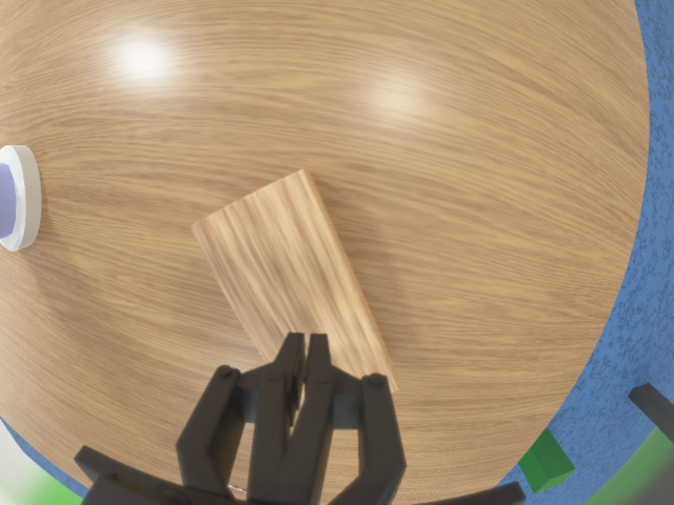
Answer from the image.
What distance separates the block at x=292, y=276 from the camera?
117 millimeters
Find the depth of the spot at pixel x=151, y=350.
163 millimeters
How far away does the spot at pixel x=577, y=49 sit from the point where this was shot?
108 millimeters
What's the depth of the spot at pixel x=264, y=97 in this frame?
124 millimeters
